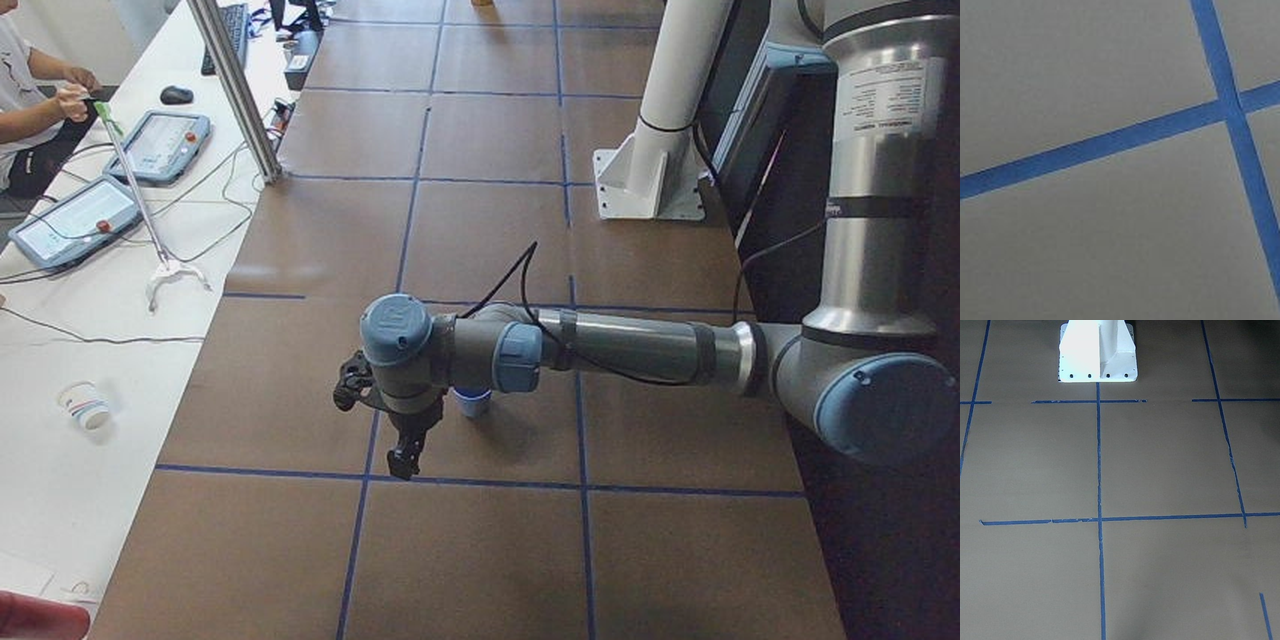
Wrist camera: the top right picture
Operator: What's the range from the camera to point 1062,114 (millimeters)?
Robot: 354 mm
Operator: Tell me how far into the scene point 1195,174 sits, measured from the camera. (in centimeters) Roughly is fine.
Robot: 34 cm
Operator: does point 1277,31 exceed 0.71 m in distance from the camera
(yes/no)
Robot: no
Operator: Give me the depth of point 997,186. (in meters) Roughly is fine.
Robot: 0.36 m
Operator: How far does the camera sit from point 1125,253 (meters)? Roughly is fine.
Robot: 0.35 m
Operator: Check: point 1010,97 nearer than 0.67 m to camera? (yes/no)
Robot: yes
